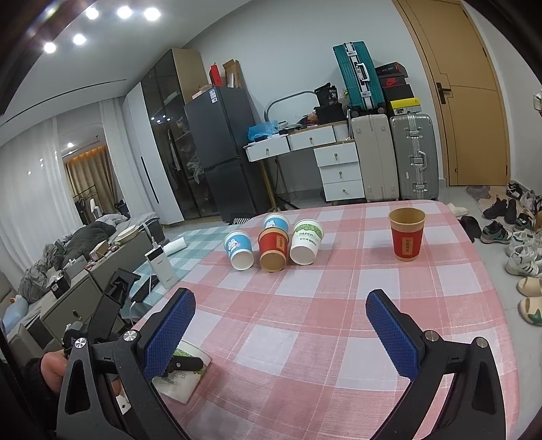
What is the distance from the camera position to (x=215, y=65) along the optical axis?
1.793m

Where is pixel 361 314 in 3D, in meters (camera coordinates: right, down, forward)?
(0.123, 0.121, 0.281)

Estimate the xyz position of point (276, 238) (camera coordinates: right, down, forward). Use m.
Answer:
(-0.007, 0.009, 0.461)

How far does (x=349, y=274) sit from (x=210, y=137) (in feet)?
6.812

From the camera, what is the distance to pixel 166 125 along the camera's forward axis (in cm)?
219.8

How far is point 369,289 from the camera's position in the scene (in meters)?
0.320

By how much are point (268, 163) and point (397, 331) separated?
244.4 centimetres

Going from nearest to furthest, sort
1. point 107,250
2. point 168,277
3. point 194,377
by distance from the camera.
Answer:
point 194,377 → point 168,277 → point 107,250

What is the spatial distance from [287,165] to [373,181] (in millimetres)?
1087

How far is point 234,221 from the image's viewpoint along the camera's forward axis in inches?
88.25

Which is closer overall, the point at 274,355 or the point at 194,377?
the point at 194,377

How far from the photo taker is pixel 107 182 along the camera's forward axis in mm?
3453

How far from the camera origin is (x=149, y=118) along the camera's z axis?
2202 mm

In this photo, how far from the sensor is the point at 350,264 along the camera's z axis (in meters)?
0.398

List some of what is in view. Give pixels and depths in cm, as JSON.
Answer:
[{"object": "red cup", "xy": [407, 234], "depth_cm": 31.7}]

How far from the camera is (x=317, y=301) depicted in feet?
1.104

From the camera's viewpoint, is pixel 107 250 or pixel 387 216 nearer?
pixel 387 216

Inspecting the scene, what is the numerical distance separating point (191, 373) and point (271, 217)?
1.414ft
